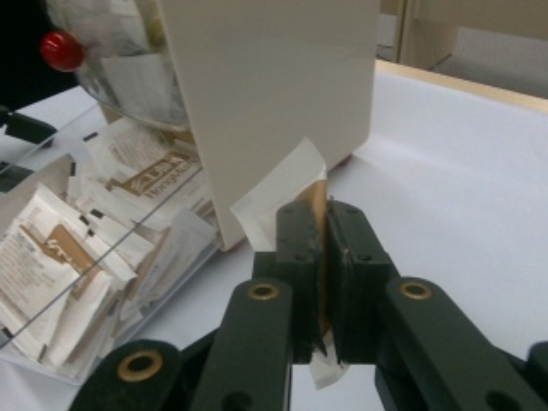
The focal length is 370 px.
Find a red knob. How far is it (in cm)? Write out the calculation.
Pixel: (62, 50)
Opposite edges: (62, 31), (62, 71)
Apparent span = 71 - 31 = 40 px
Actual span ~ 1.7 cm
Distance = focal length * actual span / apparent span = 370 * 1.7 / 40 = 15.7 cm
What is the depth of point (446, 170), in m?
0.298
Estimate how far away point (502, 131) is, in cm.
33.2
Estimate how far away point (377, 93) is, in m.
0.397
